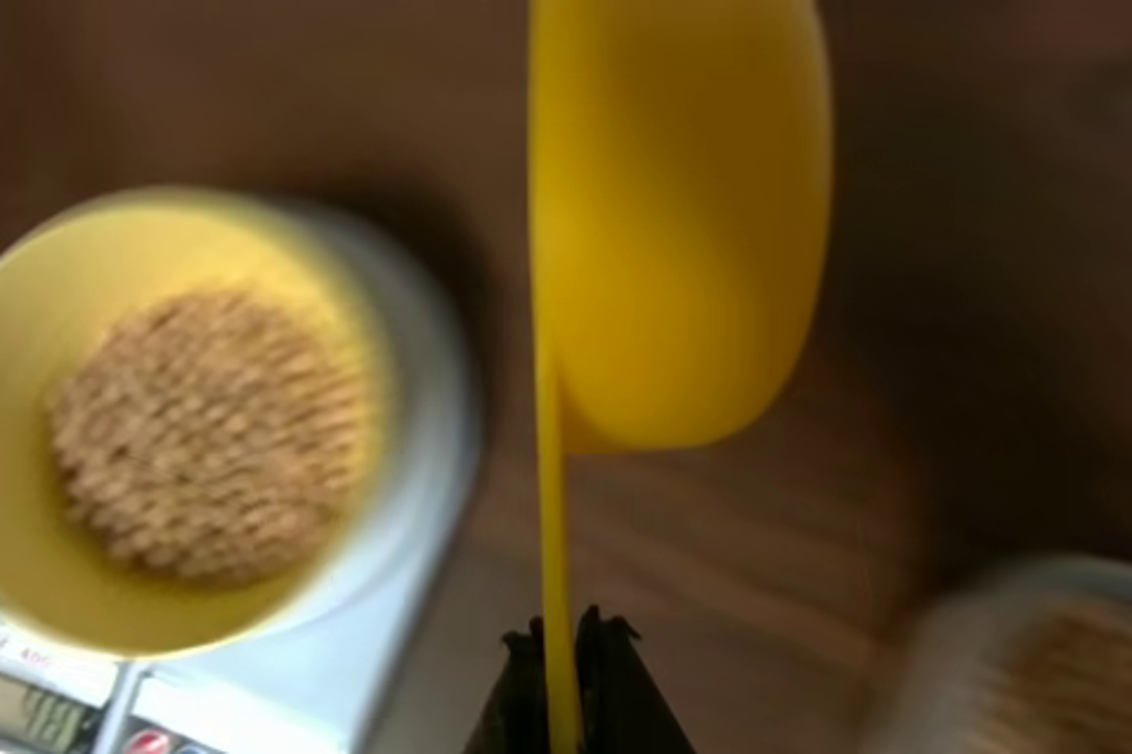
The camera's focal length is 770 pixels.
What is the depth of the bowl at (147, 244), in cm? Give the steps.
Real size ≈ 12.6 cm
Edges: (28, 628), (280, 208)
Apparent size = sqrt((280 - 28)^2 + (628 - 208)^2) = 490 px
Distance from the camera = focal length * real size / apparent size = 770 * 12.6 / 490 = 19.8 cm
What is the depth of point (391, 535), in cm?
24.6
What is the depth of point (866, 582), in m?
0.29
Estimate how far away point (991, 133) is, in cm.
31.2
